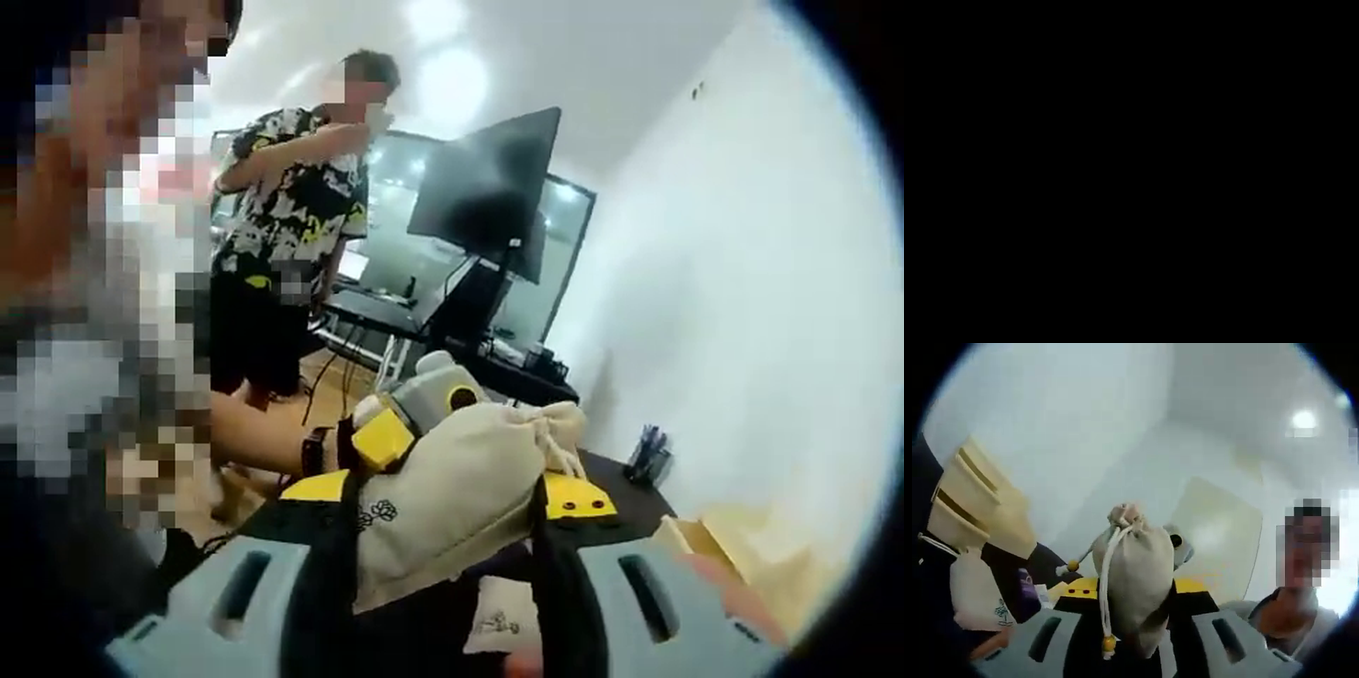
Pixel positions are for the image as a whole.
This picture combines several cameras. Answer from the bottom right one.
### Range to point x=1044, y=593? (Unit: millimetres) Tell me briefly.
210 millimetres or so.

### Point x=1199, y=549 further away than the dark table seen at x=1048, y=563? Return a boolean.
True

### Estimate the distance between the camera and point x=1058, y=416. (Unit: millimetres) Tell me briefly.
Depth: 438 millimetres.

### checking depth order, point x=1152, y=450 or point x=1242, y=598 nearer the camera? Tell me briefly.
Point x=1242, y=598.

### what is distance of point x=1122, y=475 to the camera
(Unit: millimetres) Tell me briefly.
953 millimetres from the camera.

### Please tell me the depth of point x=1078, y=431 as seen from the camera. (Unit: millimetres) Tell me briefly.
Depth: 573 millimetres.

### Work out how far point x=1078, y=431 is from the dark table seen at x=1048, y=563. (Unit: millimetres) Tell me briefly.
Close to 584 millimetres.

